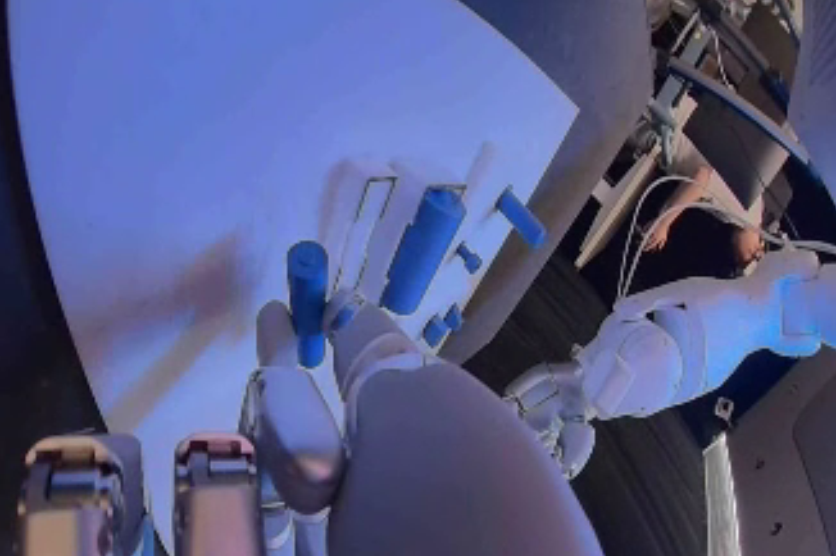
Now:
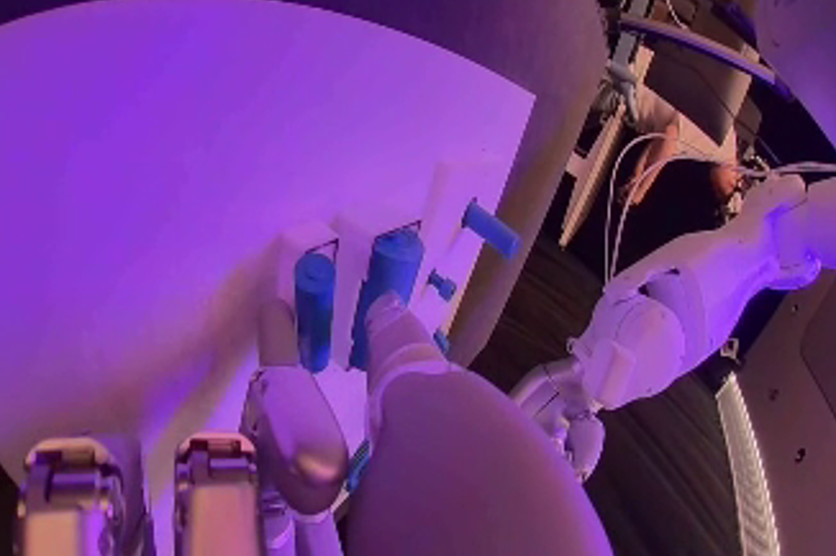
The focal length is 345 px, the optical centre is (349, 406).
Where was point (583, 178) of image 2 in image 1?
[608, 206]
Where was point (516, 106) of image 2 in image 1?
[560, 113]
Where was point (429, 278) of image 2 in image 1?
[458, 248]
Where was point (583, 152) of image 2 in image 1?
[612, 181]
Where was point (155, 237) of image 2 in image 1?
[246, 120]
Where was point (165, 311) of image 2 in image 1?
[237, 193]
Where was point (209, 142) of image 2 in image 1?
[308, 54]
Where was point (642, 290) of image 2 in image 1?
[649, 316]
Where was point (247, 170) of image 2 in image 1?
[332, 90]
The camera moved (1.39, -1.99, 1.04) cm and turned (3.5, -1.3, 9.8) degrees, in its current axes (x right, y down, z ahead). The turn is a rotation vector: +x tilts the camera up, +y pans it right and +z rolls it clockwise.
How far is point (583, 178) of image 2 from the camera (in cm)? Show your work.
Same point in image 1: (608, 206)
Lens distortion: too large to triangulate
Estimated depth ≈ 119.1 cm
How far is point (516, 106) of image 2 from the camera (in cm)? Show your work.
Same point in image 1: (560, 113)
Lens distortion: too large to triangulate
Estimated depth ≈ 21.6 cm
